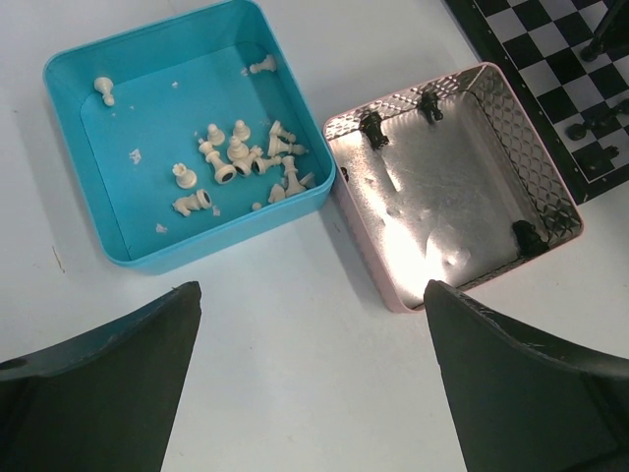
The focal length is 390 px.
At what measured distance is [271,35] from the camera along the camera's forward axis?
1.045 ft

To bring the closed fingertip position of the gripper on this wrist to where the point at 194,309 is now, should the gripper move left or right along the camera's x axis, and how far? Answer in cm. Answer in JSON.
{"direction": "left", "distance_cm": 4.3}

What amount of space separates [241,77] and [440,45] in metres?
0.203

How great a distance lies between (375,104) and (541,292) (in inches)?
8.77

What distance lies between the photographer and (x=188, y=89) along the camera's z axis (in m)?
0.358

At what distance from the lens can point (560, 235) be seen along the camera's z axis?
0.328 metres

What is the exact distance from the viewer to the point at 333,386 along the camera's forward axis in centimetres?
31.5

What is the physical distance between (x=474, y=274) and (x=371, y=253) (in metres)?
0.102

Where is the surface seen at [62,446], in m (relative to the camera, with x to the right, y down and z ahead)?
(-0.046, 0.038, 0.069)

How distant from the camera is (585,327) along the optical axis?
0.338m

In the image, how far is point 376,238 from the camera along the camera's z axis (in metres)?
0.341

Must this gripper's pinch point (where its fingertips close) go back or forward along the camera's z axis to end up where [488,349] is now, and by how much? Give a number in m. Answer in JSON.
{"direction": "back", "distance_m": 0.056}

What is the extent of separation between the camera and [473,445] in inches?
4.13

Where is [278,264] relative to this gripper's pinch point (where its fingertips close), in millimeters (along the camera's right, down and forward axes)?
(-32, 4, 184)

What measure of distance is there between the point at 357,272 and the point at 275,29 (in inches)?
9.95

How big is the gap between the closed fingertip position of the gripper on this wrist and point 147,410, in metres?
0.070

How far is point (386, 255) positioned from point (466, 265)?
0.237 feet

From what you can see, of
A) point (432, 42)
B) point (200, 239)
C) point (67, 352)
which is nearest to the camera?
point (67, 352)

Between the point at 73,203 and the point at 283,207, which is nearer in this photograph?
the point at 283,207

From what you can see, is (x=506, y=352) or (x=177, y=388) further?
(x=177, y=388)

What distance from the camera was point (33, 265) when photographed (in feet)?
1.044

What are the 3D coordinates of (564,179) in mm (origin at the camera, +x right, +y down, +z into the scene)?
(228, -55, 352)

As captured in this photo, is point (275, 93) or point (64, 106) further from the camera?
point (275, 93)

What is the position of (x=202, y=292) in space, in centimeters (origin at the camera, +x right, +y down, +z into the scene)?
(-9.7, 4.5, 32.4)

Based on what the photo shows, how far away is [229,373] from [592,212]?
361 mm

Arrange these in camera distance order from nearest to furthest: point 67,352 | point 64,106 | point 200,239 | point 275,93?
point 67,352
point 200,239
point 64,106
point 275,93

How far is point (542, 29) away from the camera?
38.2 cm
